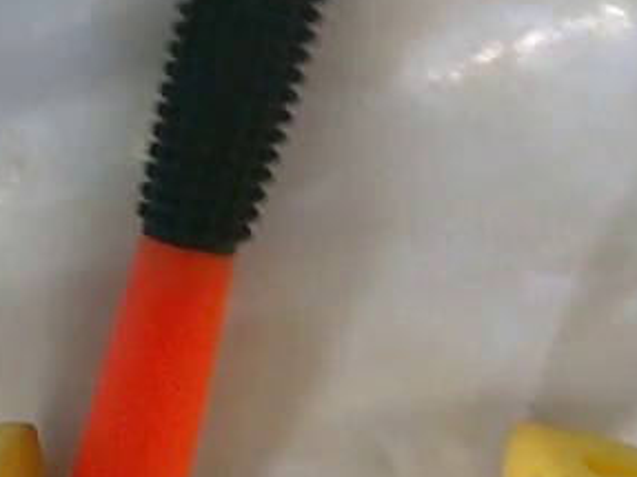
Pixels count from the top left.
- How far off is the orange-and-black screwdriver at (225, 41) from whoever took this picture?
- 0.079 meters
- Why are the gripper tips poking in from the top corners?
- The gripper tips are actually in the bottom corners, not the top ones.
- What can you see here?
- A tool-like handle, two gripper tips, a pale shiny surface
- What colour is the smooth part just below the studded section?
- Bright orange-red
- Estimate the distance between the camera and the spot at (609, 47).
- 0.090 meters
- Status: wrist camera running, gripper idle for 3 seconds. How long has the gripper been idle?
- The gripper has been idle for 3 seconds.
